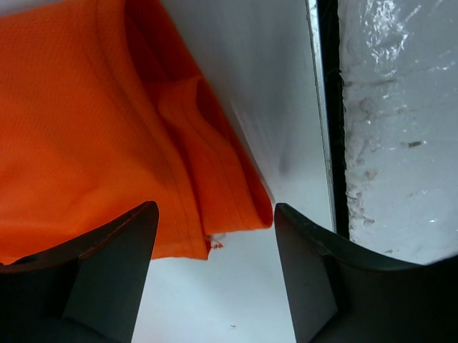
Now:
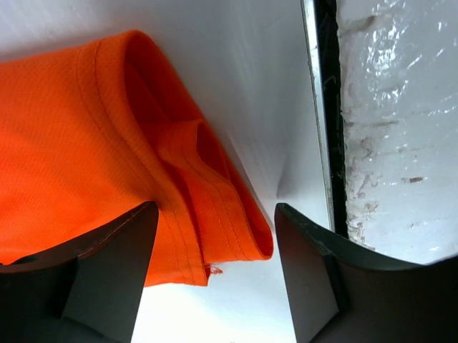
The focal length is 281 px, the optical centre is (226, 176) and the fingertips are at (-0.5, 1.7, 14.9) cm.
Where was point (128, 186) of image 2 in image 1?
[129, 150]
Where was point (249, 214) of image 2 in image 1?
[248, 179]
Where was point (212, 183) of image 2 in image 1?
[211, 145]
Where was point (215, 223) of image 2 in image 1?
[215, 189]
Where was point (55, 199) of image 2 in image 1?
[57, 167]
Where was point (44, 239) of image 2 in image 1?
[47, 211]
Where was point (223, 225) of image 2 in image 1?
[223, 192]
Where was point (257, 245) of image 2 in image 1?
[257, 213]
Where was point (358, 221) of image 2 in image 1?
[358, 191]
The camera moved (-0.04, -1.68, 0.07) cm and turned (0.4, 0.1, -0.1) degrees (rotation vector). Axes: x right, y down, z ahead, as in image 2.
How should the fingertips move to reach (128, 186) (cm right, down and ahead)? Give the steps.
Match in image 1: (129, 150)
Lens distortion: small
Without the rotation = (129, 150) rotated by (-0.4, -0.1, 0.1) degrees = (129, 152)
Disparity in y = 152 - 186 = -34 px
Pixels from centre = 152 - 176 = -24 px
Depth = (focal length * move down - pixels from centre * move ahead) / disparity = (281 * (-1.68) - (-24) * 0.07) / (-34) = (-472.08 - (-1.68)) / (-34) = -470.4 / (-34) = 13.8 cm
Right of the camera = (x - centre x) * depth / focal length = (128 - 226) * 13.8 / 281 = -4.8 cm
Down from the camera = (y - centre y) * depth / focal length = (186 - 176) * 13.8 / 281 = 0.5 cm
Offset = (right, down, depth) - fingertips = (-4.8, 0.5, 13.8) - (-0.5, 1.7, 14.9) = (-4.3, -1.2, -1.1) cm
Is that point where the fingertips would close? maybe
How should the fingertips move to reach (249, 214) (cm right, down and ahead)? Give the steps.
Match in image 1: (248, 179)
Lens distortion: small
Without the rotation = (248, 179) rotated by (-0.4, -0.1, 0.1) degrees = (248, 181)
Disparity in y = 181 - 214 = -33 px
Pixels from centre = 181 - 176 = 5 px
Depth = (focal length * move down - pixels from centre * move ahead) / disparity = (281 * (-1.68) - 5 * 0.07) / (-33) = (-472.08 - 0.35) / (-33) = -472.43 / (-33) = 14.3 cm
Right of the camera = (x - centre x) * depth / focal length = (249 - 226) * 14.3 / 281 = 1.2 cm
Down from the camera = (y - centre y) * depth / focal length = (214 - 176) * 14.3 / 281 = 1.9 cm
Offset = (right, down, depth) - fingertips = (1.2, 1.9, 14.3) - (-0.5, 1.7, 14.9) = (1.7, 0.2, -0.6) cm
Is that point where the fingertips would close? yes
